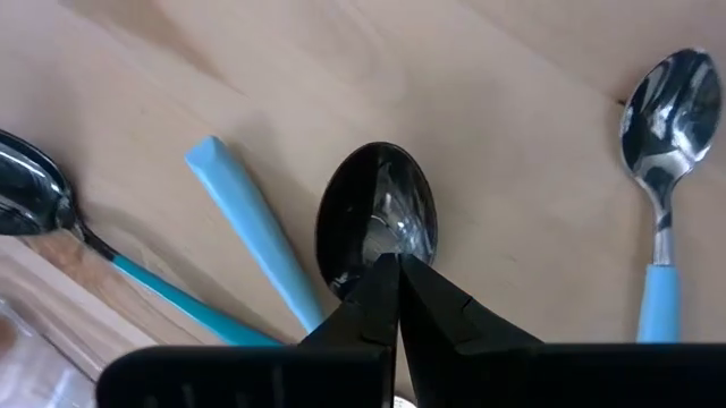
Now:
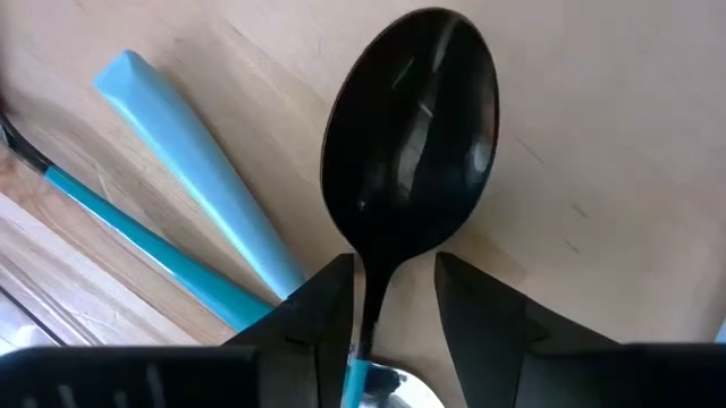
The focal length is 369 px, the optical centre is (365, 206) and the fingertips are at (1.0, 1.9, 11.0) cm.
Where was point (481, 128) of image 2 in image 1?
[421, 218]
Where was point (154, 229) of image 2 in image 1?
[188, 293]
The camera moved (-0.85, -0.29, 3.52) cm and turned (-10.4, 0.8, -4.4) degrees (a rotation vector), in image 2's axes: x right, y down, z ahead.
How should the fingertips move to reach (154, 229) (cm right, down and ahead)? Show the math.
Same point in image 1: (188, 293)
Lens distortion: small
With the camera's turn undone = (188, 293) rotated by (10.4, -0.8, 4.4) degrees = (182, 211)
Disparity in x = 182 - 154 = 28 px
Pixels from centre = 182 - 365 = -183 px
Depth = (focal length * move right - pixels from centre * move ahead) / disparity = (369 * (-0.85) - (-183) * 3.52) / 28 = (-313.65 - (-644.16)) / 28 = 330.51 / 28 = 11.8 cm
Right of the camera = (x - centre x) * depth / focal length = (154 - 365) * 11.8 / 369 = -6.7 cm
Down from the camera = (y - centre y) * depth / focal length = (229 - 206) * 11.8 / 369 = 0.7 cm
Offset = (right, down, depth) - fingertips = (-6.7, 0.7, 11.8) - (1.0, 1.9, 11.0) = (-7.7, -1.2, 0.8) cm
Between the fingers? no
